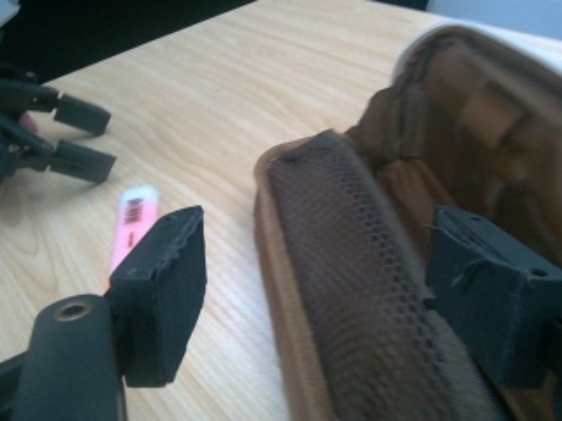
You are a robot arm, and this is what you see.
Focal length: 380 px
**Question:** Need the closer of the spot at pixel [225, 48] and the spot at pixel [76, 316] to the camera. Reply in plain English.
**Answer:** The spot at pixel [76, 316] is nearer.

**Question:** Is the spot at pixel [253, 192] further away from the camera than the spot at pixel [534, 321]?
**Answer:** Yes

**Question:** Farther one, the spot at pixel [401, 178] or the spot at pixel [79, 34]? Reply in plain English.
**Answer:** That's the spot at pixel [79, 34].

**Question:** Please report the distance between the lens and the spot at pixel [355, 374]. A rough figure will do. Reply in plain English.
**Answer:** Roughly 131 mm.

